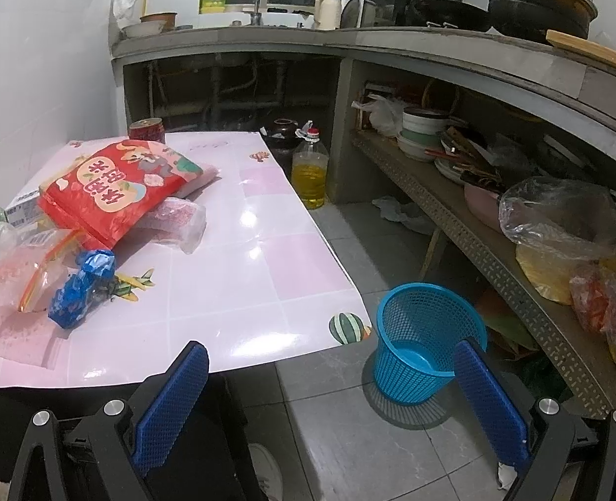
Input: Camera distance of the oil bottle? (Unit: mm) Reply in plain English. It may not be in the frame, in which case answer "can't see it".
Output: I'd estimate 1269 millimeters.
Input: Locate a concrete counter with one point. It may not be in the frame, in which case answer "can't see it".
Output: (431, 43)
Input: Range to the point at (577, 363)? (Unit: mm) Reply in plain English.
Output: Approximately 330 millimeters.
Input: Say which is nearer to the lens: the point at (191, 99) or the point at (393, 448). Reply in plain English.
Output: That would be the point at (393, 448).
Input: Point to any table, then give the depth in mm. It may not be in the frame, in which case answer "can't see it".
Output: (283, 260), 310 millimeters
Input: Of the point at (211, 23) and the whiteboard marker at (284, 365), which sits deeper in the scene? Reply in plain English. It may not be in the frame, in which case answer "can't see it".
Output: can't see it
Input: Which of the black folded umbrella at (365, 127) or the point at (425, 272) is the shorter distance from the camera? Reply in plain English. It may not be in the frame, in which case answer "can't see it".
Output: can't see it
